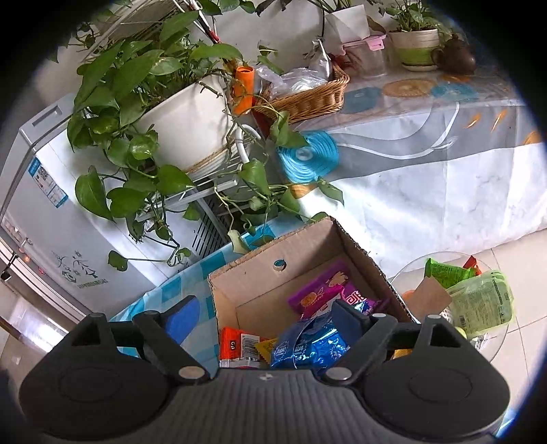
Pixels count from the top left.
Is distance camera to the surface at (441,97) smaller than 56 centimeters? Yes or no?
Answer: Yes
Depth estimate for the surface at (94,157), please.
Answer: ~42.4 centimeters
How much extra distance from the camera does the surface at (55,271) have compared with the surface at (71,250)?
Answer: ~11.0 centimeters
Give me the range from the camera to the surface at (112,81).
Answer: ~25.0 centimeters
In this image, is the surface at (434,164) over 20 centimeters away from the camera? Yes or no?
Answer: Yes
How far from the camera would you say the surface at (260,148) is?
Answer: ~42.0 centimeters
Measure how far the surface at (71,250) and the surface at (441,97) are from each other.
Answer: ~84.5 centimeters
